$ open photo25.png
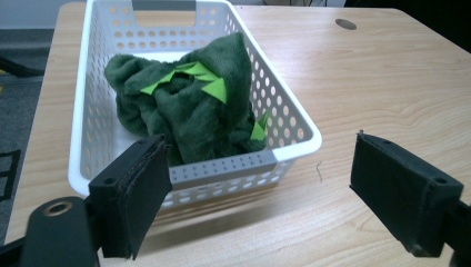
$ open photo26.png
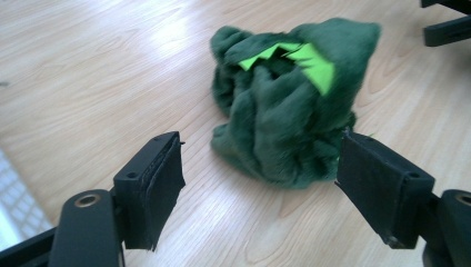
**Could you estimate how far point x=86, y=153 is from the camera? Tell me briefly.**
Close to 0.214m.

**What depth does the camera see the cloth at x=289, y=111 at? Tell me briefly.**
About 0.148m.

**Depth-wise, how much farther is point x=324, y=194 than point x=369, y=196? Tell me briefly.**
0.126m.

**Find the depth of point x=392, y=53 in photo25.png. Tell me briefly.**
Point x=392, y=53 in photo25.png sits about 0.472m away.

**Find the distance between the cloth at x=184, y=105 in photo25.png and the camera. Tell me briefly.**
Approximately 0.172m.

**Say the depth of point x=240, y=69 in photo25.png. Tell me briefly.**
Maybe 0.176m.

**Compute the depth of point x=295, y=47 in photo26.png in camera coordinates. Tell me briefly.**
Looks like 0.170m.

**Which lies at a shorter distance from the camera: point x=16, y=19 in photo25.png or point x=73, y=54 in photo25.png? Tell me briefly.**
Point x=73, y=54 in photo25.png is the nearer one.

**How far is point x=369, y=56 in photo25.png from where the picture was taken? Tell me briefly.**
The camera is 0.449m from point x=369, y=56 in photo25.png.

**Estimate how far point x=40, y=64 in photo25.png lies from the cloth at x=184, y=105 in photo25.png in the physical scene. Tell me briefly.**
My estimate is 1.325m.

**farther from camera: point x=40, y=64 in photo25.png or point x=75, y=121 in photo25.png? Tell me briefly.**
Point x=40, y=64 in photo25.png sits farther back.

